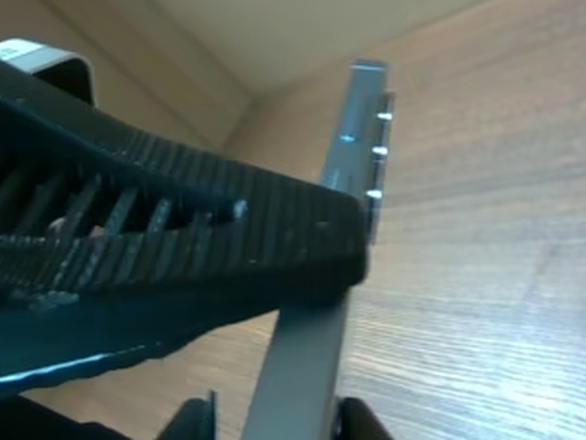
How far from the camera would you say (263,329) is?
20.65 inches

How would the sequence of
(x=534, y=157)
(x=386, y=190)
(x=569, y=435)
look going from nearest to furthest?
(x=569, y=435), (x=534, y=157), (x=386, y=190)

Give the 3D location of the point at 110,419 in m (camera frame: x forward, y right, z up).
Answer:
(0.627, -0.183, -0.200)

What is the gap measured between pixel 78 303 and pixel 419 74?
0.582 metres

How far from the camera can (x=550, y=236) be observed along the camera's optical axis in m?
0.358

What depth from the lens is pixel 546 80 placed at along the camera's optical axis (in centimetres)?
45.1

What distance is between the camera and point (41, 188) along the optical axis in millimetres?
82

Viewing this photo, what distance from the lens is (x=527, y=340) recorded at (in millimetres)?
327

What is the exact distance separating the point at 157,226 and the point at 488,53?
0.515 metres

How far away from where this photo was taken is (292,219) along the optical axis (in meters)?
0.076

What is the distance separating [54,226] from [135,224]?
0.033ft

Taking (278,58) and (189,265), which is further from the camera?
(278,58)

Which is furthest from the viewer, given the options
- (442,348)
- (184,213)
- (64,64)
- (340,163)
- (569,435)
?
(442,348)

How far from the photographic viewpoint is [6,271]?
5.8 cm

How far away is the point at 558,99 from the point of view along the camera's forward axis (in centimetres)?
42.8

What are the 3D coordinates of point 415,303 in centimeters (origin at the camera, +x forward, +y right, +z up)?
(40.7, 7.8, -5.4)

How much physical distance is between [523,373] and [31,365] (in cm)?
29.7

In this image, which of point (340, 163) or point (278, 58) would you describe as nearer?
point (340, 163)

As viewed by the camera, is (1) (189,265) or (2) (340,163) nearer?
(1) (189,265)

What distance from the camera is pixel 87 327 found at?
0.061 metres

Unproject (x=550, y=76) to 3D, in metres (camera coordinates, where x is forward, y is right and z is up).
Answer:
(0.451, 0.185, 0.104)

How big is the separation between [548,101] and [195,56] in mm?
603

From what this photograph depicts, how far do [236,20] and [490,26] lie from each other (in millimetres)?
378
